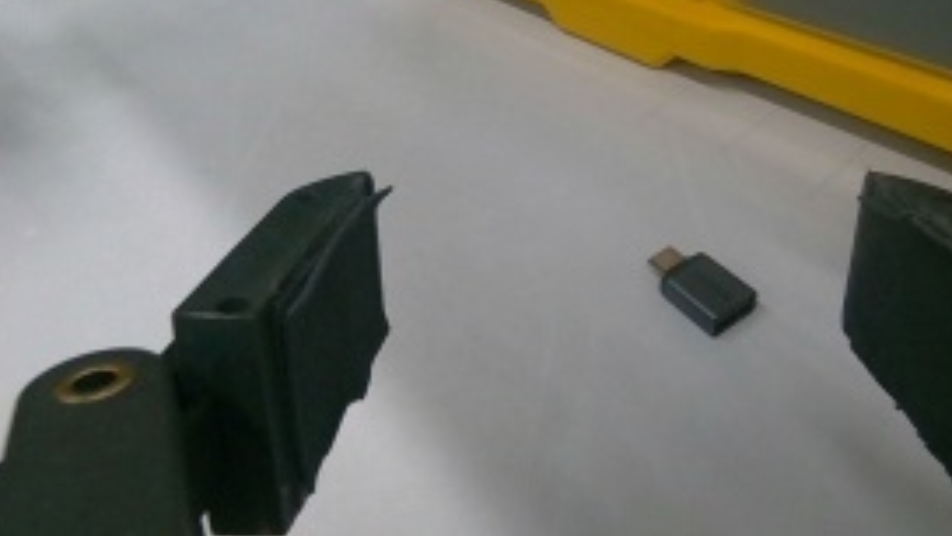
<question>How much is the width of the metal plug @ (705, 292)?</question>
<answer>1.4 centimetres</answer>
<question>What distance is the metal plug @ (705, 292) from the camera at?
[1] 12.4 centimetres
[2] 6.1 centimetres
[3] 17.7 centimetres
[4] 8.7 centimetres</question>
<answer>3</answer>
